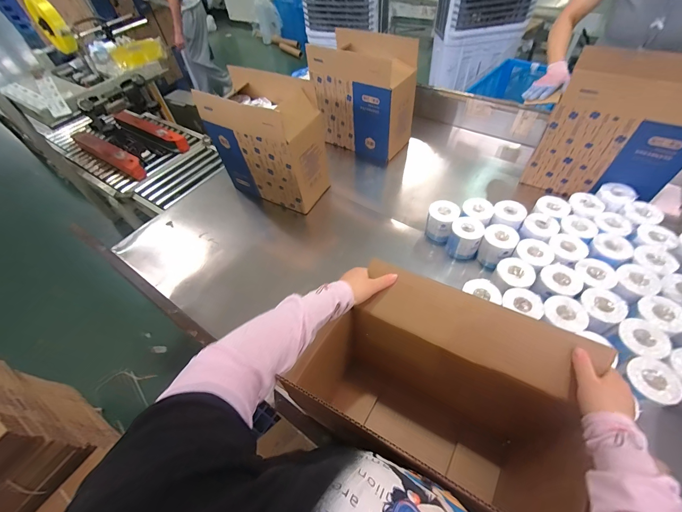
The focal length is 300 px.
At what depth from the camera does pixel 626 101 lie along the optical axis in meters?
0.90

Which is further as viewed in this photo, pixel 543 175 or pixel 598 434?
pixel 543 175

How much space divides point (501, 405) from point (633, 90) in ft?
3.24

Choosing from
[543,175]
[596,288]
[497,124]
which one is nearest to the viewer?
[596,288]

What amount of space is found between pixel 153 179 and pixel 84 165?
65.9 cm

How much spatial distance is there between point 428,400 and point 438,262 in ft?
1.74

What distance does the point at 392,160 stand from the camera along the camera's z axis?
144.9 centimetres

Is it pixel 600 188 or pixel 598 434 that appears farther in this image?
pixel 600 188

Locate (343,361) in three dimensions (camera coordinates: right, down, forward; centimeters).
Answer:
(0.7, 28.9, 81.9)

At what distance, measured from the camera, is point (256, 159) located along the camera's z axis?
110.1 centimetres

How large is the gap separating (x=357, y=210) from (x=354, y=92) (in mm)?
490

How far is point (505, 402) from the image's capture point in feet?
2.24

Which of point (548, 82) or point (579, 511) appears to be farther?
point (548, 82)

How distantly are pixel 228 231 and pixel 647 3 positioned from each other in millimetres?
1641

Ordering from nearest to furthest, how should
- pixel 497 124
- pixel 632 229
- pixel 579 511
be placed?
pixel 579 511 → pixel 632 229 → pixel 497 124

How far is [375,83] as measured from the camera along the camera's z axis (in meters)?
1.18

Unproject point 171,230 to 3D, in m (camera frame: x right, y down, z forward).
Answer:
(-0.698, -0.104, 1.234)

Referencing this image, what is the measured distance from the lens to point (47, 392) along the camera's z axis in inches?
46.42

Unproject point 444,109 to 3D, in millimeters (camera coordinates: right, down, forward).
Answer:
(580, -825, 1679)

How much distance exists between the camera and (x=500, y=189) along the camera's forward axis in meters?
1.34

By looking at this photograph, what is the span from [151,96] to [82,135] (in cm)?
50.2

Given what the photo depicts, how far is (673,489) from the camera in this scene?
338mm

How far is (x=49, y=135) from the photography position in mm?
1873
